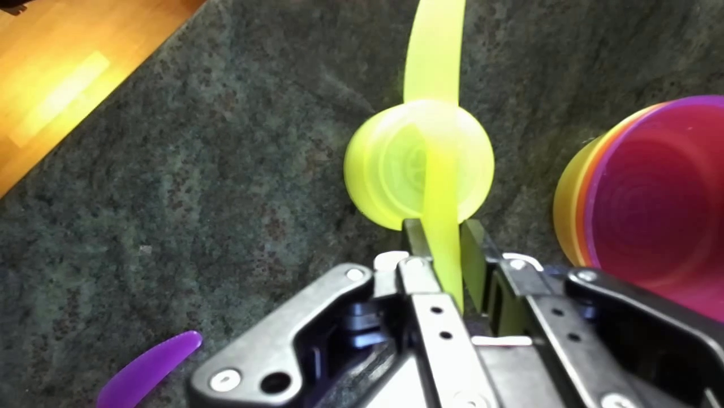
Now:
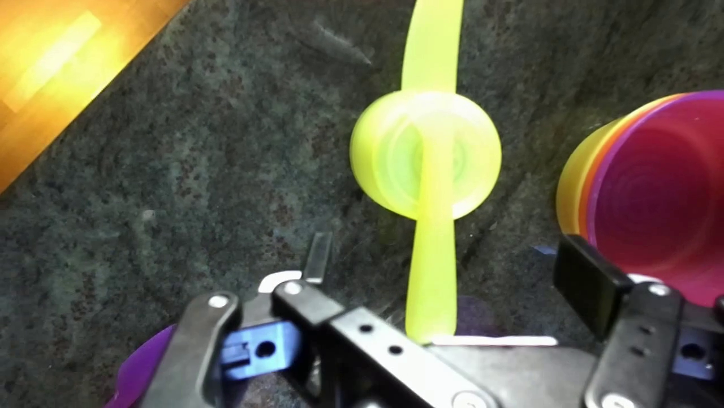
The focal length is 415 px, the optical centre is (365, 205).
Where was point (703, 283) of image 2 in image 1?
[709, 296]
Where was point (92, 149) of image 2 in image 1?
[84, 162]
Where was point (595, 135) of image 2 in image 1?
[589, 145]
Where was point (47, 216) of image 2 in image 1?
[34, 230]
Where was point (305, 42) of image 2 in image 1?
[299, 58]
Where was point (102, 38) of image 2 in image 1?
[109, 75]
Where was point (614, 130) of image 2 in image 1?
[607, 137]
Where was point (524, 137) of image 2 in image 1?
[518, 150]
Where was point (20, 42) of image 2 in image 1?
[29, 80]
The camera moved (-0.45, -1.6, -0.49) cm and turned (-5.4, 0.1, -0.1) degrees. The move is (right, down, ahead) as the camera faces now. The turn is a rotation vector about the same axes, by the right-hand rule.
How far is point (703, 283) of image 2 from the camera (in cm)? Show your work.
Same point in image 1: (709, 296)
Lens distortion: small
With the camera's turn undone = (709, 296) rotated by (5.4, -0.1, 0.1) degrees = (702, 256)
Disparity in y = 256 - 283 = -27 px
Pixels from centre = 256 - 205 = 51 px
Depth = (focal length * move down - pixels from centre * move ahead) / disparity = (415 * (-1.6) - 51 * (-0.49)) / (-27) = (-664 - (-24.99)) / (-27) = -639.01 / (-27) = 23.7 cm
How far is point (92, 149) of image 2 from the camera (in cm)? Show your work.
Same point in image 1: (84, 162)
Lens distortion: small
With the camera's turn undone = (84, 162) rotated by (5.4, -0.1, 0.1) degrees = (79, 121)
Disparity in y = 121 - 149 = -28 px
Pixels from centre = 121 - 205 = -84 px
Depth = (focal length * move down - pixels from centre * move ahead) / disparity = (415 * (-1.6) - (-84) * (-0.49)) / (-28) = (-664 - 41.16) / (-28) = -705.16 / (-28) = 25.2 cm
